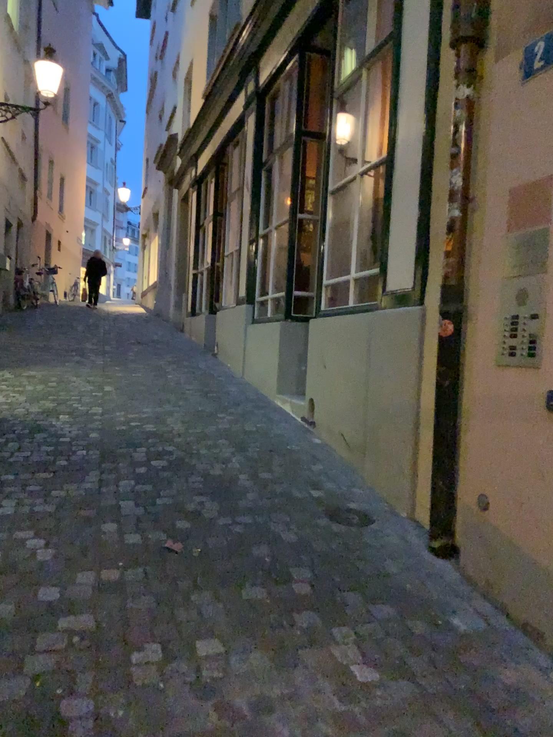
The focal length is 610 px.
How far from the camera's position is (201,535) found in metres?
2.88

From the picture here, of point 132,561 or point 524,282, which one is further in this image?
point 132,561

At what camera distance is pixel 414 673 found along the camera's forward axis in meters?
2.02

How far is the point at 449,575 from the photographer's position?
270cm

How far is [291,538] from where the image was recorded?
115 inches

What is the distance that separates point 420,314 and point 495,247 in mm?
662

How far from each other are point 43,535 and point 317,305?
289cm

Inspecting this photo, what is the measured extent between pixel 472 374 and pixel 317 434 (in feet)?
6.61

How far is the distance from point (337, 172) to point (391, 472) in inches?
99.6

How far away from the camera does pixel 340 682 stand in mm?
1925

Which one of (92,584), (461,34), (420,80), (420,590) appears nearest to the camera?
(92,584)

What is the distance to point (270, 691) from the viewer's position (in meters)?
1.85

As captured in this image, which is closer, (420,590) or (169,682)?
(169,682)

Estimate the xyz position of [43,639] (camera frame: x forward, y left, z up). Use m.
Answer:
(2.00, 0.76, -0.91)

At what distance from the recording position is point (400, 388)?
3.42 m

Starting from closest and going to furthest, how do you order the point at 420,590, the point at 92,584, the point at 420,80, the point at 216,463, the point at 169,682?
the point at 169,682, the point at 92,584, the point at 420,590, the point at 420,80, the point at 216,463

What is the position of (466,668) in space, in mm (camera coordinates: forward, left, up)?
(2086, -654, -1052)

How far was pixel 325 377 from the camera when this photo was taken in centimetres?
458

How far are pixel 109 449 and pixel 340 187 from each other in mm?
2656

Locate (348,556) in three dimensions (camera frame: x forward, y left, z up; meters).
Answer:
(2.79, -0.33, -0.89)

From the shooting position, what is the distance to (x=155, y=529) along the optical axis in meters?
2.90

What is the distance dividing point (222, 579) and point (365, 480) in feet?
4.81

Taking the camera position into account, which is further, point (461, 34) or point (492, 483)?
point (461, 34)
